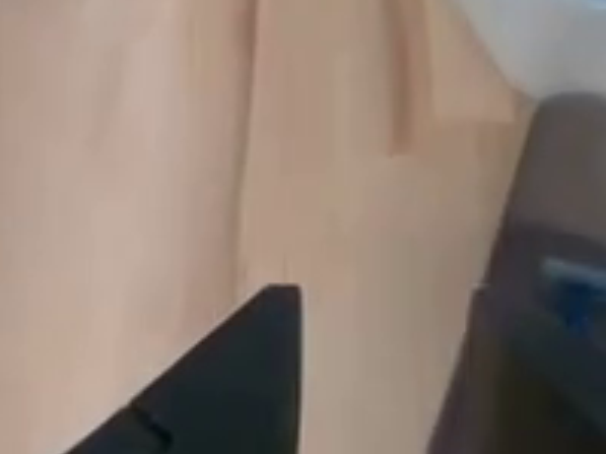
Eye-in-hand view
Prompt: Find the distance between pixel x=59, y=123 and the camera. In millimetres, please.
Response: 470

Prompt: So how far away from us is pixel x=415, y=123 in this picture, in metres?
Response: 0.490

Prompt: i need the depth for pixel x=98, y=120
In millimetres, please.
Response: 473

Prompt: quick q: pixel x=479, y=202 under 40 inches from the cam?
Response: yes

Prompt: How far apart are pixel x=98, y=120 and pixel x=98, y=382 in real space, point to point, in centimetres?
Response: 13.6

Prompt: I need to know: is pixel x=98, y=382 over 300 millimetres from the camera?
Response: yes

